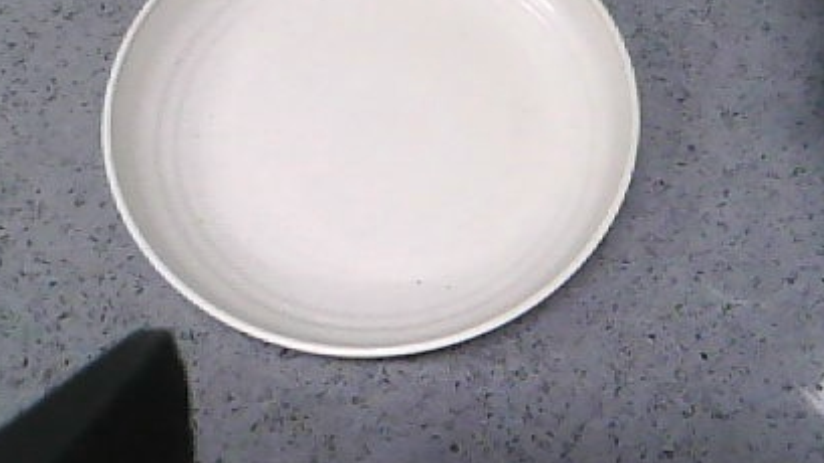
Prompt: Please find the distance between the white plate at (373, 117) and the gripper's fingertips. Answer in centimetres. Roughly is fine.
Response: About 28 centimetres

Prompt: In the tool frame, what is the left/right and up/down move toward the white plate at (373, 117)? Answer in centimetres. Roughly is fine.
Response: Left: 5 centimetres, then down: 7 centimetres

